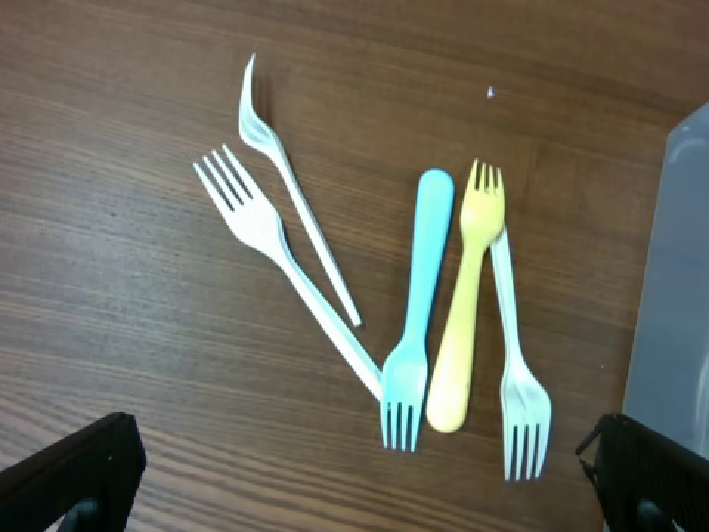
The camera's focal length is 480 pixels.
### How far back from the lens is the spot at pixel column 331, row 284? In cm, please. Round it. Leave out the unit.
27

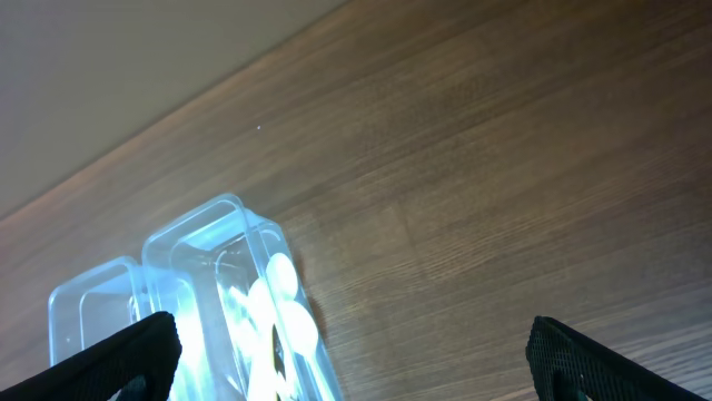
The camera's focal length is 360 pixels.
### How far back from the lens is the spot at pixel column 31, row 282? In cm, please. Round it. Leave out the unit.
56

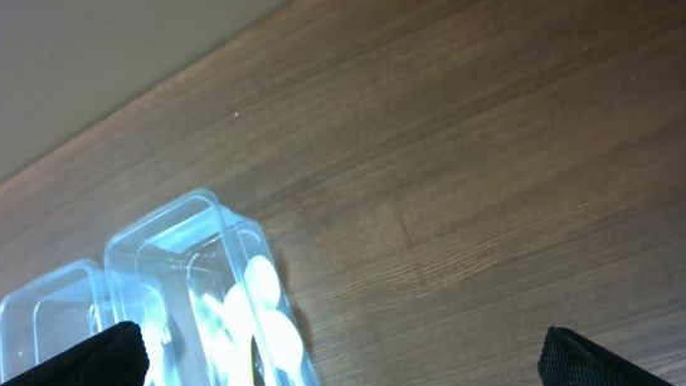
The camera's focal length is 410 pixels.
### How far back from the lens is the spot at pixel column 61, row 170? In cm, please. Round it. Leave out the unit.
56

